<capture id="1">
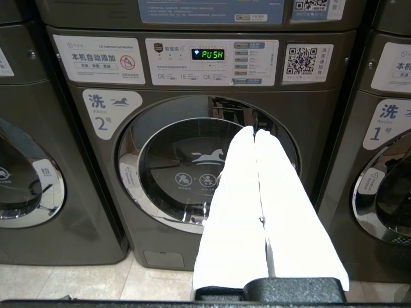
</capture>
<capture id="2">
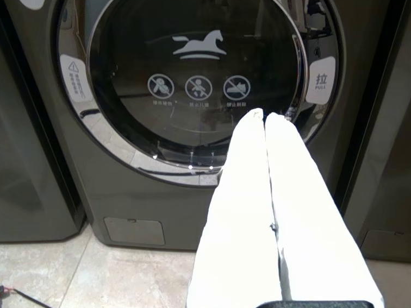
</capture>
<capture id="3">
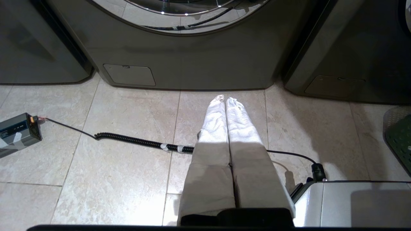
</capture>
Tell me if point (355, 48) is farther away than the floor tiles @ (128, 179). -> Nope.
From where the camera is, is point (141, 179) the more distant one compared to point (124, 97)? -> Nope.
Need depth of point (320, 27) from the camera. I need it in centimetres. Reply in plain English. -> 57.1cm.
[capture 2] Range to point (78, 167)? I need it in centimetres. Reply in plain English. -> Roughly 87.8cm from the viewpoint.
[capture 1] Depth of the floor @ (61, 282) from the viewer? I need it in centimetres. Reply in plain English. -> About 123.1cm.
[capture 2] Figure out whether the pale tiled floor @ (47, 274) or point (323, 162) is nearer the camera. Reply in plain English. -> Point (323, 162) is in front.
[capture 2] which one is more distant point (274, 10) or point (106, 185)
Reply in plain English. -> The farther one is point (106, 185).
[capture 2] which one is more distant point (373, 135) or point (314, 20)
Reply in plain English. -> Farther: point (373, 135)
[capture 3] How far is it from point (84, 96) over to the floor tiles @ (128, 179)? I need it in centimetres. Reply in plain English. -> My estimate is 37.8cm.
